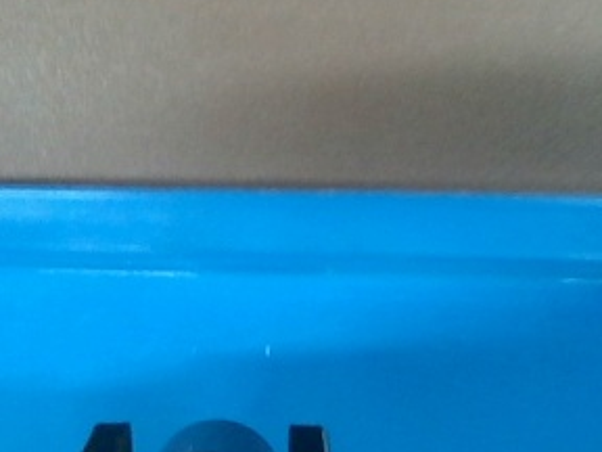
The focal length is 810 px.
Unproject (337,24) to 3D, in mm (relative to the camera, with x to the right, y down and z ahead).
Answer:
(9, -51, 204)

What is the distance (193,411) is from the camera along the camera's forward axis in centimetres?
21.4

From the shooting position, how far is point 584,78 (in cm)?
20.9

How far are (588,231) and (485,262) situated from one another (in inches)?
1.31

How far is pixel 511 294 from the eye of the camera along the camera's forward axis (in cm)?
21.4

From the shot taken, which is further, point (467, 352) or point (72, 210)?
point (467, 352)

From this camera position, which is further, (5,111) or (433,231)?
(5,111)

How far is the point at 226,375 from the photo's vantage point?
0.213 metres

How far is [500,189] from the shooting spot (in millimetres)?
212

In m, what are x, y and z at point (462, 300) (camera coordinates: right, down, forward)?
(0.042, 0.019, 0.213)

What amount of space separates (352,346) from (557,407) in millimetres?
57

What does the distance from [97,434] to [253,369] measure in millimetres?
63

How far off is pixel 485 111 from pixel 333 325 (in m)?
0.067

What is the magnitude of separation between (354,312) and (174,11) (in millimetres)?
90

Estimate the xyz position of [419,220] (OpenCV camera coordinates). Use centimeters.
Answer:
(2.6, -0.1, 18.0)

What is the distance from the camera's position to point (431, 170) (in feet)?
0.692

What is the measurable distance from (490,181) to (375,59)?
43mm

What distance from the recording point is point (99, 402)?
0.698 feet

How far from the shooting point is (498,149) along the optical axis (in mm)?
211

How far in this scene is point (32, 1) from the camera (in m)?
0.200
